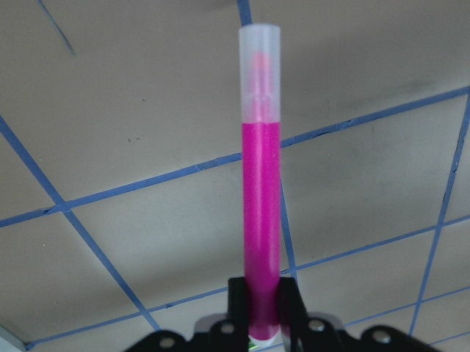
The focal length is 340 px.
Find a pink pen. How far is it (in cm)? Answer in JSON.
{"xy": [260, 53], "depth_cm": 13.2}
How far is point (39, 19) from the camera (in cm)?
26.3
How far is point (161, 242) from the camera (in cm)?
43.9
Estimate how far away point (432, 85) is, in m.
0.369
